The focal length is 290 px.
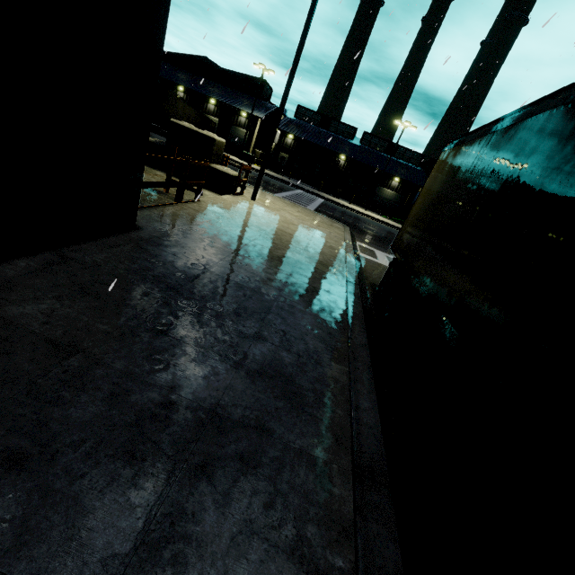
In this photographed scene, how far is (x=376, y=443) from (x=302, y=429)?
2.47 ft

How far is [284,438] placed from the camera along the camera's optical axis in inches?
95.5

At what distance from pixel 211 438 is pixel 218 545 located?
2.18 ft

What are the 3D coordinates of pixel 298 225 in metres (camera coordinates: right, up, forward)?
(0.44, 2.43, 11.20)

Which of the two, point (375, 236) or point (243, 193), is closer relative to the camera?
point (243, 193)

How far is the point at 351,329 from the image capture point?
4.69 m

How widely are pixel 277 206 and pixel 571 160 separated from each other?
11.6 meters

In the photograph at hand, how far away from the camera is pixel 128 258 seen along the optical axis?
4160 millimetres

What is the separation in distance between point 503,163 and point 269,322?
3759mm

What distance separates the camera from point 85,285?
10.7ft

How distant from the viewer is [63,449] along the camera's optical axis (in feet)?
5.85

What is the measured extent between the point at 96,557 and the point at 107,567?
74 mm

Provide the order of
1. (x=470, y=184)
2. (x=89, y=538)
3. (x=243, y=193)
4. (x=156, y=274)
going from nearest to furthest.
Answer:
(x=89, y=538)
(x=156, y=274)
(x=470, y=184)
(x=243, y=193)

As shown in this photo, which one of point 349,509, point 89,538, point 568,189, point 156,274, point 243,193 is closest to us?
point 89,538

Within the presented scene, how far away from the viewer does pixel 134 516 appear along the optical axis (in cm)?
162

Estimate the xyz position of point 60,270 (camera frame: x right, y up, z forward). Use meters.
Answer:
(-2.64, 0.19, 3.34)

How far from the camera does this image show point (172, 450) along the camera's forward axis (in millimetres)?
2014

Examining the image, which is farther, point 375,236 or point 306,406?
point 375,236

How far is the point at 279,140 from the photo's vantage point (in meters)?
47.9

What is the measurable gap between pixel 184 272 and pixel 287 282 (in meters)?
1.96

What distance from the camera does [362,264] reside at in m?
10.4

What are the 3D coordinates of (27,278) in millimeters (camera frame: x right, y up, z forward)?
(-2732, 90, 3020)

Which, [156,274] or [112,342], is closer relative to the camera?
[112,342]
